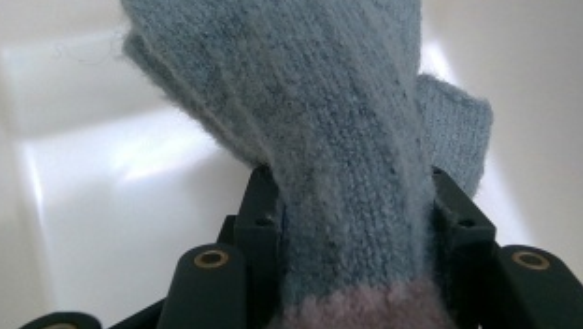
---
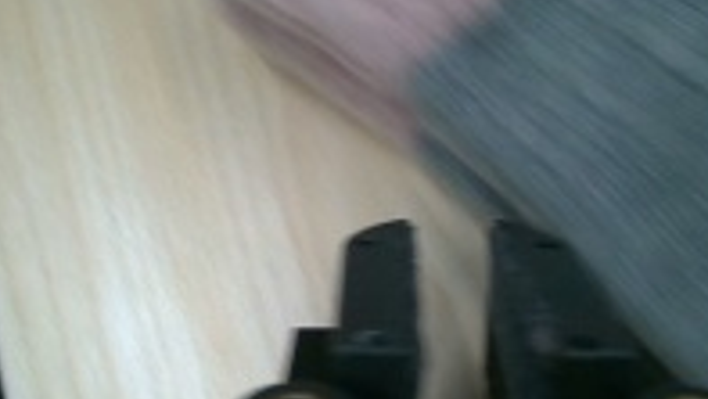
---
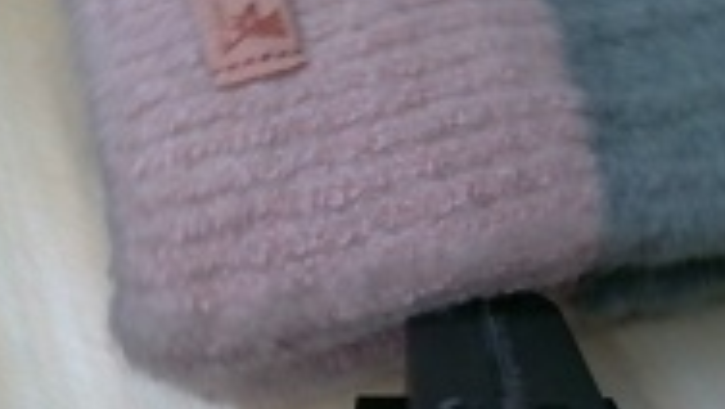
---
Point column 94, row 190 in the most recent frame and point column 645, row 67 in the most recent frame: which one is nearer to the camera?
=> Of point column 94, row 190 in the most recent frame and point column 645, row 67 in the most recent frame, the camera is closer to point column 645, row 67 in the most recent frame.
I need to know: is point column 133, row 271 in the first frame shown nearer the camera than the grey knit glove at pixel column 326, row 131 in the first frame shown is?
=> No
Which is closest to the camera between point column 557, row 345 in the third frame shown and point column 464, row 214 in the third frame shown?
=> Between point column 557, row 345 in the third frame shown and point column 464, row 214 in the third frame shown, the one closer to the camera is point column 557, row 345 in the third frame shown.
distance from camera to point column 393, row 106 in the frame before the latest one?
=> Relative to the camera, point column 393, row 106 in the frame before the latest one sits at a depth of 13.8 centimeters.
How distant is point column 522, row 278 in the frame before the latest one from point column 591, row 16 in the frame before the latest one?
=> The Euclidean distance from point column 591, row 16 in the frame before the latest one to point column 522, row 278 in the frame before the latest one measures 7.2 centimeters.
